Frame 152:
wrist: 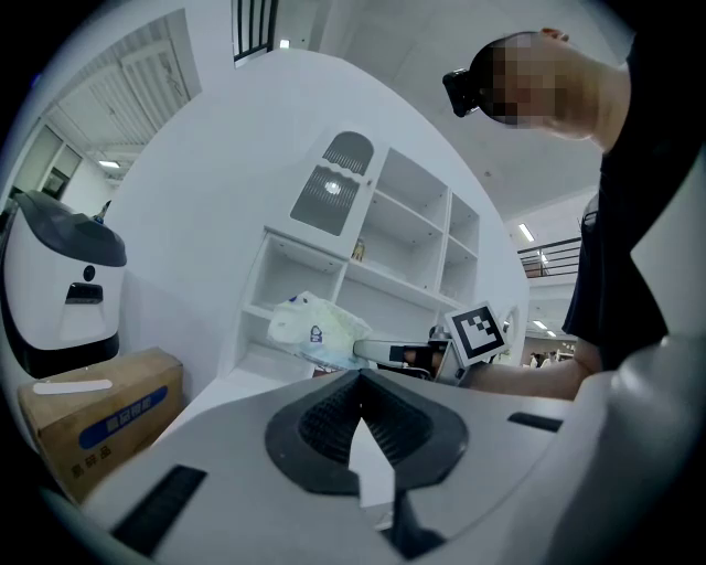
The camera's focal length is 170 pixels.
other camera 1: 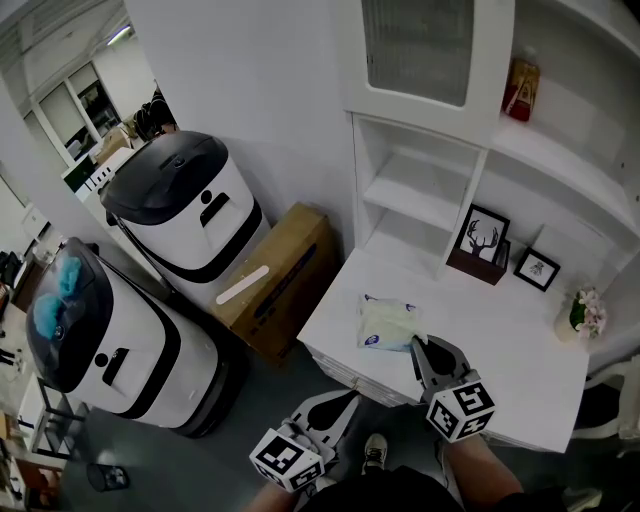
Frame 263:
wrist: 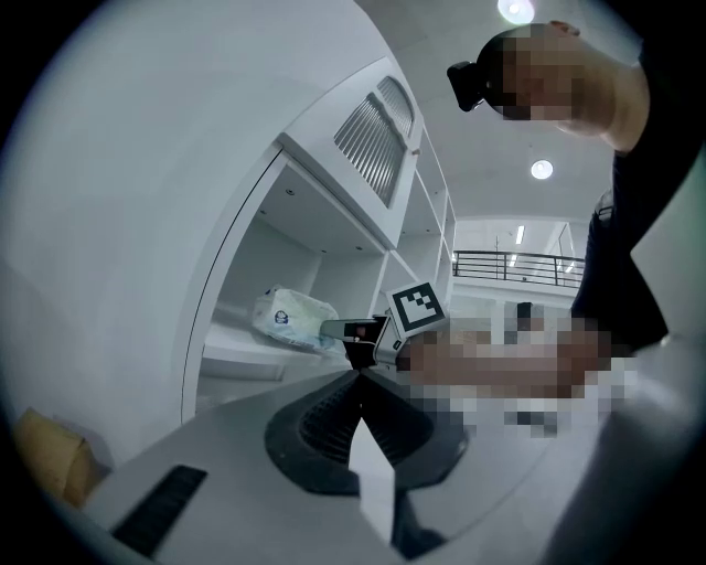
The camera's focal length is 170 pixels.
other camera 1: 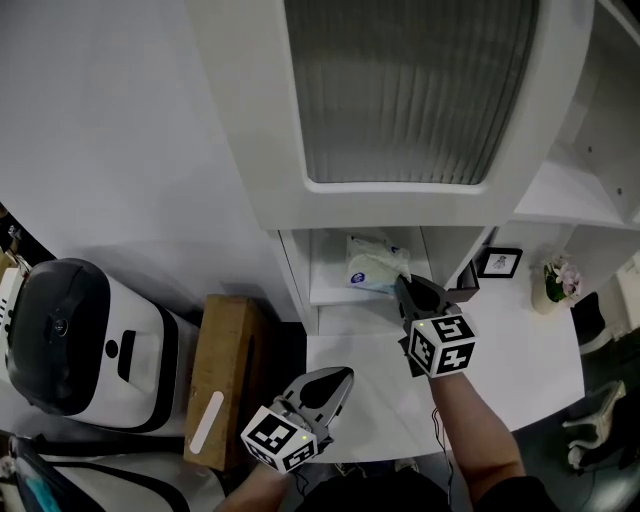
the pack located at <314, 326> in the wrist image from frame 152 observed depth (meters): 0.20
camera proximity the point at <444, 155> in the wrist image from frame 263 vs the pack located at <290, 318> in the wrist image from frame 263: pack located at <290, 318> in the wrist image from frame 263
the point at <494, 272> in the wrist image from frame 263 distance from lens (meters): 3.49
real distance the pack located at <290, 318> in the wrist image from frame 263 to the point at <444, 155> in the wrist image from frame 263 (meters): 5.35
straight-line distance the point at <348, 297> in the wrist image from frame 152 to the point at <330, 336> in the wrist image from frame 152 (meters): 0.59
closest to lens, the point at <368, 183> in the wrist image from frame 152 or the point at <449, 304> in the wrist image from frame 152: point at <368, 183> in the wrist image from frame 152
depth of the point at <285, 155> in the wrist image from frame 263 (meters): 0.17
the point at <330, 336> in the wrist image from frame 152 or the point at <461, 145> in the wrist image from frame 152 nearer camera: point at <330, 336> in the wrist image from frame 152
